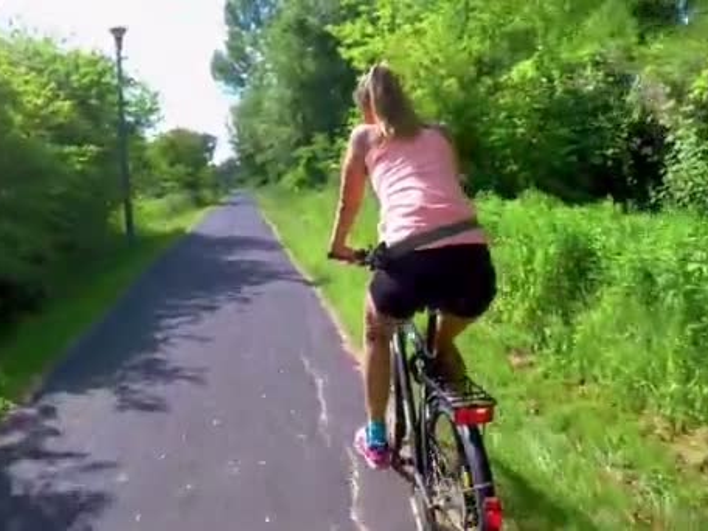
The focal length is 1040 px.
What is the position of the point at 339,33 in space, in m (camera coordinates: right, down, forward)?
(-0.27, -4.24, 18.97)

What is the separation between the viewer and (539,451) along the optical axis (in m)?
5.92

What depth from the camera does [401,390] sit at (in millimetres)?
5029

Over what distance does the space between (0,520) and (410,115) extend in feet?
10.3

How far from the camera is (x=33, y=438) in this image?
7.44 m

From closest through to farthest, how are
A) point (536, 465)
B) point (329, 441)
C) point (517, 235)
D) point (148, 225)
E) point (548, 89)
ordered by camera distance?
point (536, 465) < point (329, 441) < point (517, 235) < point (548, 89) < point (148, 225)

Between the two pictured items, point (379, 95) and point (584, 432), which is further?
point (584, 432)

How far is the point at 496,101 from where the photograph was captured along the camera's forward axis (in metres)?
15.0

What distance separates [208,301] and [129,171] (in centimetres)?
1691

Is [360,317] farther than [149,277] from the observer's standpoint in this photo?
No

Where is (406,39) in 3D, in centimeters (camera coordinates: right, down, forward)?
(81, -350, 1607)

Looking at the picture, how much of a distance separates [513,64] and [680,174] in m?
4.44

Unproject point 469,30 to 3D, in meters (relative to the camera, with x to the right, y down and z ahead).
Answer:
(1.77, -3.60, 15.88)

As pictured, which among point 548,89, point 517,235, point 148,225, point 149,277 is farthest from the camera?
point 148,225

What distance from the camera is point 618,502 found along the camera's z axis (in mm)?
5092

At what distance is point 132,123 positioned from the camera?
33.7 meters

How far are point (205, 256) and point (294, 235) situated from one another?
14.9ft

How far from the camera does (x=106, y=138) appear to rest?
89.7 feet

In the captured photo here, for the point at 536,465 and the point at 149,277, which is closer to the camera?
the point at 536,465

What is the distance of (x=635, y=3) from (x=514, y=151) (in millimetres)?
2934

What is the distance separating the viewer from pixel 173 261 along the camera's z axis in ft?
73.6

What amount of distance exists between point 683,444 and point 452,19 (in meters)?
11.0

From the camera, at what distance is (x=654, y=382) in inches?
259
